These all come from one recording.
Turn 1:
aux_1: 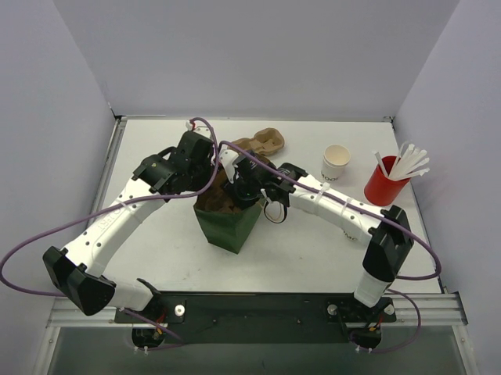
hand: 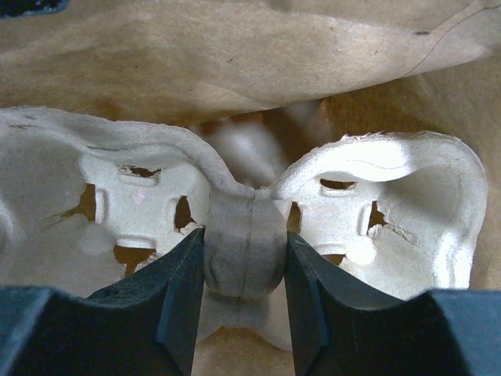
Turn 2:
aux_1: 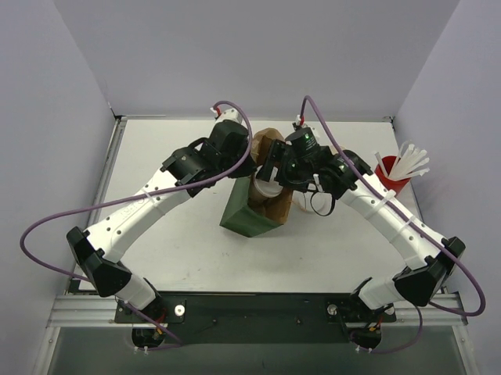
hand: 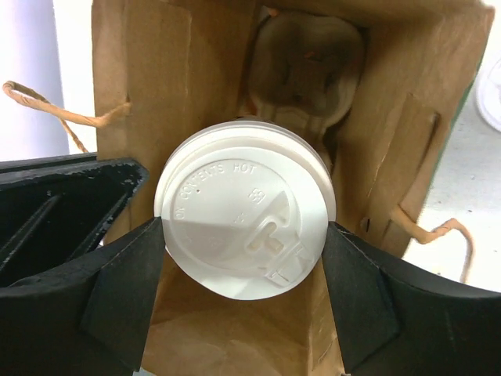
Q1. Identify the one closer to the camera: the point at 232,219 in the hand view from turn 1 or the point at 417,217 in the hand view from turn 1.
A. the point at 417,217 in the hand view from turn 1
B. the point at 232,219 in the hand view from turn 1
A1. B

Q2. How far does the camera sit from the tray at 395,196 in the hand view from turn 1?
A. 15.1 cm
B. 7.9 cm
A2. A

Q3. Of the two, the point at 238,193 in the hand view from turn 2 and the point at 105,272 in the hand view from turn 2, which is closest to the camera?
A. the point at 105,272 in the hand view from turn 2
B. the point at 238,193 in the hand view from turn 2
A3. A

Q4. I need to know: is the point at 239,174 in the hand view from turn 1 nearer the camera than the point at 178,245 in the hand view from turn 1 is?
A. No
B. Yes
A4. A

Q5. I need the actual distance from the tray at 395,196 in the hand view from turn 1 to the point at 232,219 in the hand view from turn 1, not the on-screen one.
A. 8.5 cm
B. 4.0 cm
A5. A

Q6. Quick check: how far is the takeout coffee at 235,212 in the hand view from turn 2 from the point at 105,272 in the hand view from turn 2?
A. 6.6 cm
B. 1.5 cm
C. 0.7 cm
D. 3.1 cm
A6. A

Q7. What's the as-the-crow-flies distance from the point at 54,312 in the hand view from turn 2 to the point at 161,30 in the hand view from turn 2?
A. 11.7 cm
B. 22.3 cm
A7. A

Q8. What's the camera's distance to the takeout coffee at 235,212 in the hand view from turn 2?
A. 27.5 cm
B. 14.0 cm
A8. B

